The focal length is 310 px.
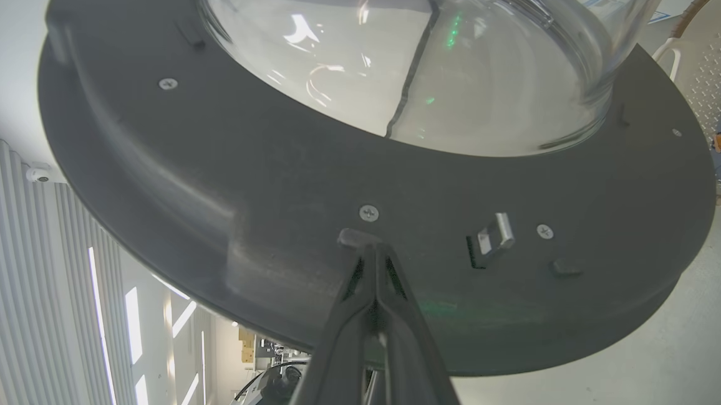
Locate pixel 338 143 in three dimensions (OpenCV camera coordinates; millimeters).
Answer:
(-8, -22, 117)

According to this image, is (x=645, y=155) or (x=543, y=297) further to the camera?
(x=645, y=155)

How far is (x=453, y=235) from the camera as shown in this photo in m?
0.11

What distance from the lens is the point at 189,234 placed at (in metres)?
0.10

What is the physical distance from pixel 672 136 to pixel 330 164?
7.83 inches

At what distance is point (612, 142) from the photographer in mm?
155

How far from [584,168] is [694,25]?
350 mm

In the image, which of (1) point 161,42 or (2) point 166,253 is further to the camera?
(1) point 161,42

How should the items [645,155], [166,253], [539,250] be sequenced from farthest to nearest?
[645,155] > [539,250] > [166,253]

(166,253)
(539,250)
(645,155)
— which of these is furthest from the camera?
(645,155)

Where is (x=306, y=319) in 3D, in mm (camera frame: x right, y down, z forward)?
(-16, 34, 89)

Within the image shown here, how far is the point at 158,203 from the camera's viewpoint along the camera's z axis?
97mm

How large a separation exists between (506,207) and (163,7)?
164mm

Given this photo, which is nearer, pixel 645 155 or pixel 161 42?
pixel 161 42

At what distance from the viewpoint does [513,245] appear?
0.370ft

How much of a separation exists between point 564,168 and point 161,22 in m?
0.18

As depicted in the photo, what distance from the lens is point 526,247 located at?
114 mm

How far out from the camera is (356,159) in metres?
0.12

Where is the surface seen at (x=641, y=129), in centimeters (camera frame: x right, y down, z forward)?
(15.6, -4.0, 16.4)

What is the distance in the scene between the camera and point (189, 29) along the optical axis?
4.90 inches

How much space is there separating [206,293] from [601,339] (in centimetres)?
13.3

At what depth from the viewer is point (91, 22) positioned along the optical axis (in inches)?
4.64
